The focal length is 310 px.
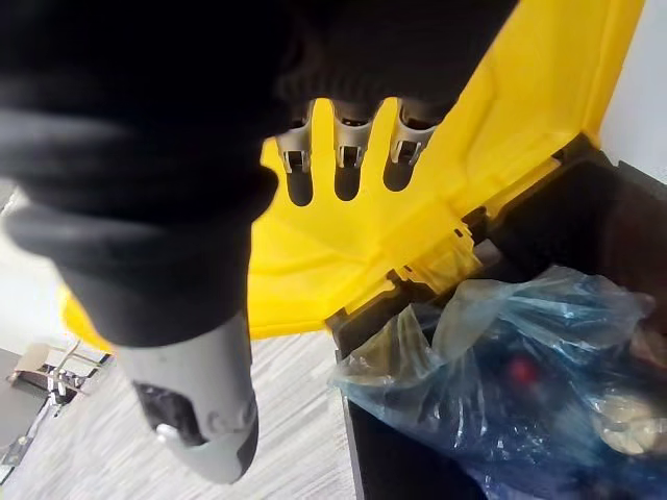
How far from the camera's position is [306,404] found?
0.923 m

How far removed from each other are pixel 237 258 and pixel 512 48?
255 mm

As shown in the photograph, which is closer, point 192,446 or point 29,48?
point 29,48

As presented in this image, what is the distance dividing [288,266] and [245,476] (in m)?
0.962

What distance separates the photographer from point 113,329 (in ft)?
0.198

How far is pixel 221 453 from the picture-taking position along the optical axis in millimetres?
87

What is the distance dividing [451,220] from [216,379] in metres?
0.290

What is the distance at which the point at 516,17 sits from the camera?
0.666ft

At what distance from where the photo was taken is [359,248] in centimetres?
31.4

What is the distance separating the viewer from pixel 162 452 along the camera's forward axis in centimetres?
140.4

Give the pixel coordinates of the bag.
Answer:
[511, 365]

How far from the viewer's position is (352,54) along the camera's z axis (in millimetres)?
58

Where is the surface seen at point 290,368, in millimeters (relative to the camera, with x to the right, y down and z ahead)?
(-116, 361, 1056)

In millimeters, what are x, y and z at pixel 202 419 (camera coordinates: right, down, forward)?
(-30, 39, 77)

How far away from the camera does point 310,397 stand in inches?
36.49

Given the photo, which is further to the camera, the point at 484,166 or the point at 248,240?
the point at 484,166

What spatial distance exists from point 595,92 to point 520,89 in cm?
8.9

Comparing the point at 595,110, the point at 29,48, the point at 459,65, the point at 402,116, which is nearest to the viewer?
the point at 29,48
